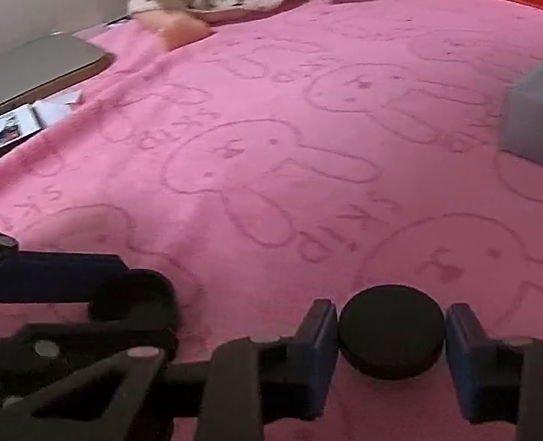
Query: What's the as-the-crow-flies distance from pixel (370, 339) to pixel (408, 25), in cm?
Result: Somewhere around 36.4 cm.
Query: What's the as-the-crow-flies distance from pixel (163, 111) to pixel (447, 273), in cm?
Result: Somewhere around 20.9 cm.
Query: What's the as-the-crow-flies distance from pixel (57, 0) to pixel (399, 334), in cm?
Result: Somewhere around 47.8 cm.
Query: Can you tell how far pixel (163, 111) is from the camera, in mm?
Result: About 340 mm.
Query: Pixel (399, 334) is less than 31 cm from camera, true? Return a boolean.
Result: true
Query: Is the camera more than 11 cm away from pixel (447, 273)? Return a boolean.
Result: true
